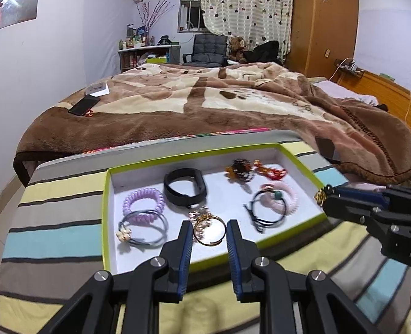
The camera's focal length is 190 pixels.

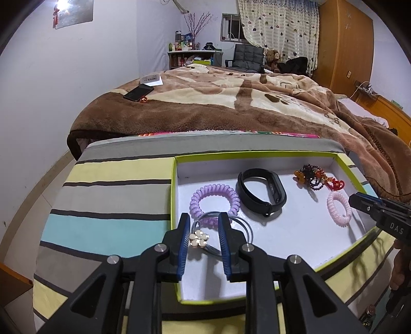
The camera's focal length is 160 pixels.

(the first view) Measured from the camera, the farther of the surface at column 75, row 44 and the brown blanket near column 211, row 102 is the surface at column 75, row 44.
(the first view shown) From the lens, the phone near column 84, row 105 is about 63.5 cm away.
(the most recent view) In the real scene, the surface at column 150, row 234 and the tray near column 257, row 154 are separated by 15.7 cm, point to point.
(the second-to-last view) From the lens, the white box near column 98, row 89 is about 73.6 cm away.
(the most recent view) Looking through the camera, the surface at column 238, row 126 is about 41.8 cm away.
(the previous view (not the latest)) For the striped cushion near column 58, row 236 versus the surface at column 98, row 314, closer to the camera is the surface at column 98, row 314.
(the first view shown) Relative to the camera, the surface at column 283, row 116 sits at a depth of 66.0 cm.
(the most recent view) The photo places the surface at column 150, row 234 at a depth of 14.5 cm.
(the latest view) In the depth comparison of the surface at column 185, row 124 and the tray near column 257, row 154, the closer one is the tray near column 257, row 154.
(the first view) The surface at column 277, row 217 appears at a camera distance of 21.9 cm.
